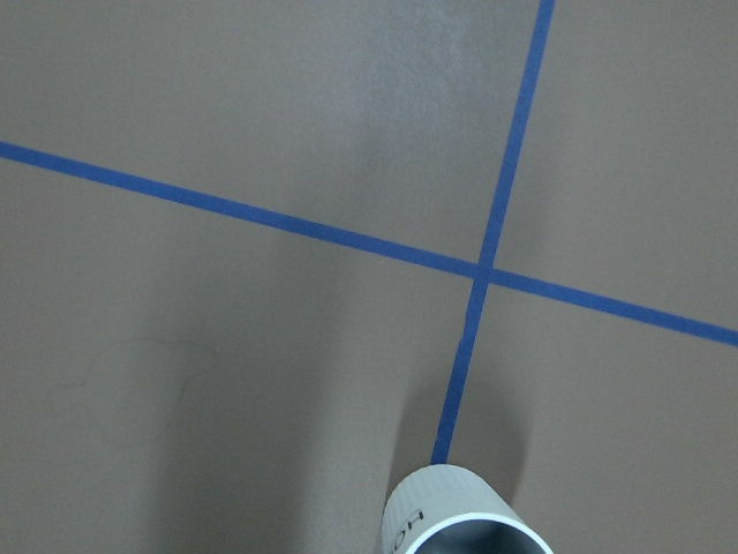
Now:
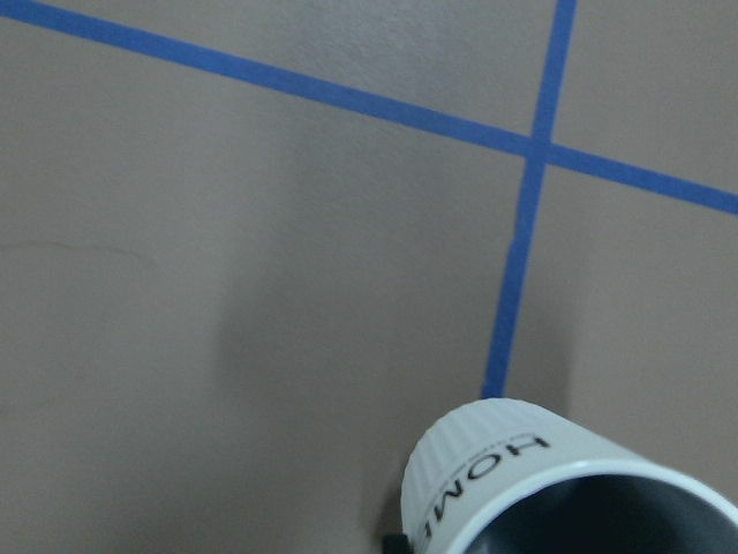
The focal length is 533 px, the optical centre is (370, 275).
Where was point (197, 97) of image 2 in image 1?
[238, 238]
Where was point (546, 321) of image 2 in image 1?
[484, 399]
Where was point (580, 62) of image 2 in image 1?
[517, 205]
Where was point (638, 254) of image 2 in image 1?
[558, 350]
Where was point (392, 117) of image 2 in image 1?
[374, 249]
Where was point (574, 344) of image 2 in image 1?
[506, 417]
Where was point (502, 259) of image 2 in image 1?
[452, 353]
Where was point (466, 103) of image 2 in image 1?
[428, 238]
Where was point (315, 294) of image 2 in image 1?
[315, 377]
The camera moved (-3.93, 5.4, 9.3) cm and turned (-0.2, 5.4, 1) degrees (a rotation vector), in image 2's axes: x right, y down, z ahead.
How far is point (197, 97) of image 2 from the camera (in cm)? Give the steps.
Match in image 1: (238, 238)
Lens distortion: small
With the camera's turn undone = (238, 238) rotated by (0.2, -5.4, -1) degrees = (183, 238)
Disparity in y = 238 - 97 = 141 px
Pixels from centre = 238 - 275 = -37 px
Depth = (focal length * move down - pixels from centre * move ahead) / disparity = (533 * 5.4 - (-37) * 9.3) / 141 = (2878.2 - (-344.1)) / 141 = 3222.3 / 141 = 22.9 cm
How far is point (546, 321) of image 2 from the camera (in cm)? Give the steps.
Match in image 1: (484, 399)
Lens distortion: small
With the camera's turn undone = (484, 399) rotated by (0.2, -5.4, -1) degrees = (434, 394)
Disparity in x = 434 - 546 = -112 px
Pixels from centre = 434 - 370 = 64 px
Depth = (focal length * move right - pixels from centre * move ahead) / disparity = (533 * (-3.93) - 64 * 9.3) / (-112) = (-2094.69 - 595.2) / (-112) = -2689.89 / (-112) = 24.0 cm
